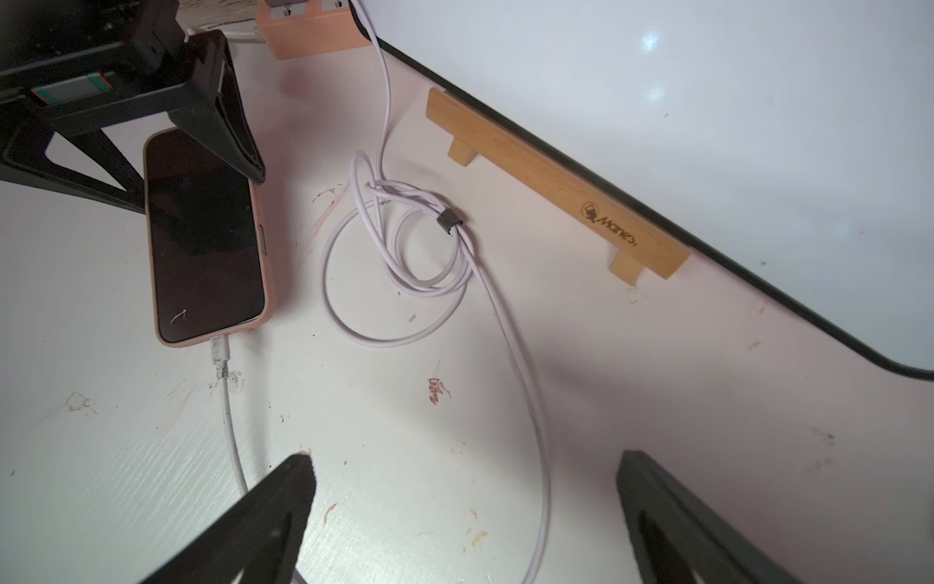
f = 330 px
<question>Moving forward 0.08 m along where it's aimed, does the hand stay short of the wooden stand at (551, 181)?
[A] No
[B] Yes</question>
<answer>[B] Yes</answer>
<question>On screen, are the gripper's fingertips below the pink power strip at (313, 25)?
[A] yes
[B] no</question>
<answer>[A] yes</answer>
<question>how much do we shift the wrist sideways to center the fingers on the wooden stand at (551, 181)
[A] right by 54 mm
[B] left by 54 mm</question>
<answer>[A] right by 54 mm</answer>
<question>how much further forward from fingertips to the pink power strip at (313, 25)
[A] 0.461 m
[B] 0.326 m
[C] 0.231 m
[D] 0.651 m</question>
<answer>[B] 0.326 m</answer>
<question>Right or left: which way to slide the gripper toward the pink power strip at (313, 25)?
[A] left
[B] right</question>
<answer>[A] left</answer>
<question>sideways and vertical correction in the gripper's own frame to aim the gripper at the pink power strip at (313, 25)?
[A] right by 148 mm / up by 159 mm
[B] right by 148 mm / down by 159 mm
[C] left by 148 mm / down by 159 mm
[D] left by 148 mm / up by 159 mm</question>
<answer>[D] left by 148 mm / up by 159 mm</answer>
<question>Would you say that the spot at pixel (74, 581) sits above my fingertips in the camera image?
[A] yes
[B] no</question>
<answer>[B] no</answer>
